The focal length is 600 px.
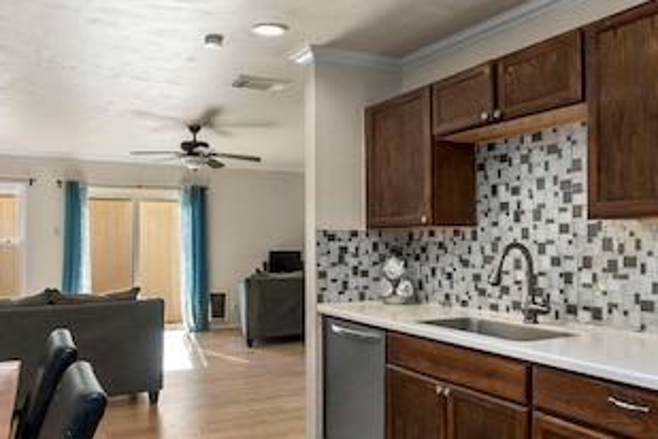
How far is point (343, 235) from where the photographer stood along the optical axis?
11.9 ft

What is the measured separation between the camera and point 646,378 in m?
1.74

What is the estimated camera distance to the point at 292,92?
4705mm

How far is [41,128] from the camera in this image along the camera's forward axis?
6036 millimetres

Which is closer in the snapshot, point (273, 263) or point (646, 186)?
point (646, 186)

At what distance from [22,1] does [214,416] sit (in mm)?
2824

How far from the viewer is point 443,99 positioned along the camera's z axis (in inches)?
121

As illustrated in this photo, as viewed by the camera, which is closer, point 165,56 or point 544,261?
point 544,261

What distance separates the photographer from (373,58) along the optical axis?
12.3 ft

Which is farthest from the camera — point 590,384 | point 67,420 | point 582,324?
point 582,324

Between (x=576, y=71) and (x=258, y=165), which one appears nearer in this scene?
(x=576, y=71)

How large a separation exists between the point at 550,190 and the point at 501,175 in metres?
0.35

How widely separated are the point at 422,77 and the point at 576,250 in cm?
148

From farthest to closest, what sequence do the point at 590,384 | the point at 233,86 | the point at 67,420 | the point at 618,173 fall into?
the point at 233,86, the point at 618,173, the point at 590,384, the point at 67,420

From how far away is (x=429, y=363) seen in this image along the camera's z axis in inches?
104

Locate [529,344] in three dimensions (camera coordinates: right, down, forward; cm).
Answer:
(73, 46, 221)

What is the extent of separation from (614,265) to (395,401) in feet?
3.79

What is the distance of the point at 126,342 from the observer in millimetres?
4443

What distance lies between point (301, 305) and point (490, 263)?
4.29m

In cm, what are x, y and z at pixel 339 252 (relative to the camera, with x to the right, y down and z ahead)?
(6, 20, 360)

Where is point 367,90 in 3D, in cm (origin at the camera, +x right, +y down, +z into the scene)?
(23, -78, 376)

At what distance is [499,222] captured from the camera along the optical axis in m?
3.19

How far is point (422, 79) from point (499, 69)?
98 centimetres
